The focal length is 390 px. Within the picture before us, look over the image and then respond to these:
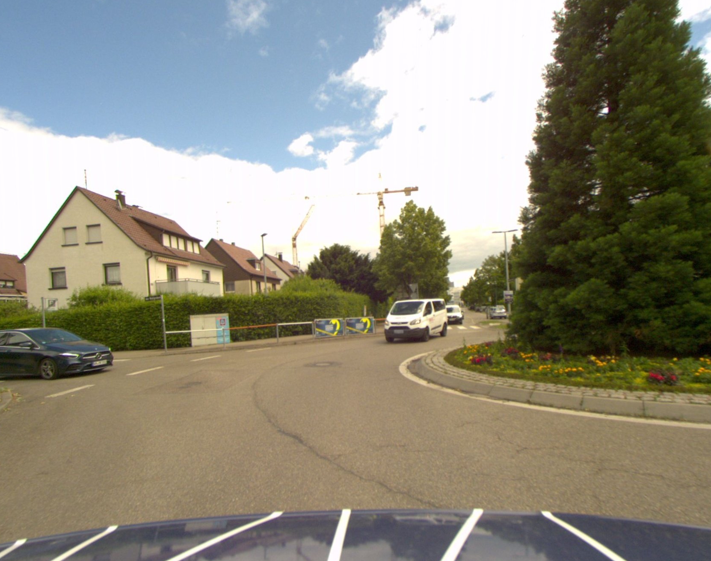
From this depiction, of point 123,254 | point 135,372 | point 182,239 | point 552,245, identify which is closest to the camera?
point 552,245

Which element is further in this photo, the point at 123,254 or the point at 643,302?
the point at 123,254

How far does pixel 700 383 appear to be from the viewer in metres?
6.32

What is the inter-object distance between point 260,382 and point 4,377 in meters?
8.02

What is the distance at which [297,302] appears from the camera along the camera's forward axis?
2361 cm

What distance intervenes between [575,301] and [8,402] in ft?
40.5

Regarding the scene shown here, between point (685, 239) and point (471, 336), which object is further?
point (471, 336)

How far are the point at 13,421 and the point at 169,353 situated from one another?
11744 mm

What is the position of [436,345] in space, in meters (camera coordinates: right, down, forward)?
(3.50, 2.83, 16.77)

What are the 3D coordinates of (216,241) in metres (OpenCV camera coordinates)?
(-15.44, -4.26, 43.17)

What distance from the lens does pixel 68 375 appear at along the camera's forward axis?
10.7 m

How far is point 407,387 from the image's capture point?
8.57 meters

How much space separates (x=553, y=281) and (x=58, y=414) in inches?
437

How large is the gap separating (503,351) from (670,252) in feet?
14.2

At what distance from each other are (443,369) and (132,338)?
56.0 ft

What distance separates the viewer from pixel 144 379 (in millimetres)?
10771

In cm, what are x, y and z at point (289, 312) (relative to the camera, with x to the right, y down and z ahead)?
(-396, 197, 2307)

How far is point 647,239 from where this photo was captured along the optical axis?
26.6 feet

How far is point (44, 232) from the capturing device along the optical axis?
27.1 m

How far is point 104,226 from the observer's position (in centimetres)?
2736

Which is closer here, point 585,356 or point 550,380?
point 550,380

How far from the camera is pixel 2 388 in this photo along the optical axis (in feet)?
34.6

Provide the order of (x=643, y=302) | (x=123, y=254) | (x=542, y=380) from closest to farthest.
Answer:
(x=542, y=380)
(x=643, y=302)
(x=123, y=254)
